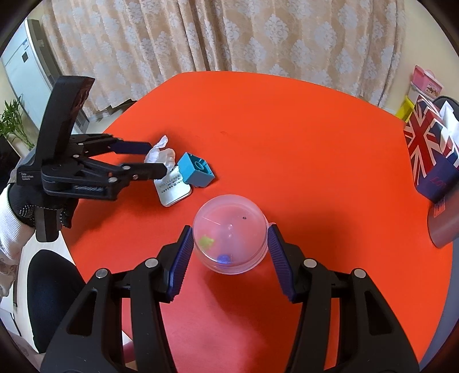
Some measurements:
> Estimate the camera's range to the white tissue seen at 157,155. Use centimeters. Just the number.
18.7
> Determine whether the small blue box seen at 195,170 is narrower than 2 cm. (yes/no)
No
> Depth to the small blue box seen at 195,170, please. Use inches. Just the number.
7.0
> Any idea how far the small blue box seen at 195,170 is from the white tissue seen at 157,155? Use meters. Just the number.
0.052
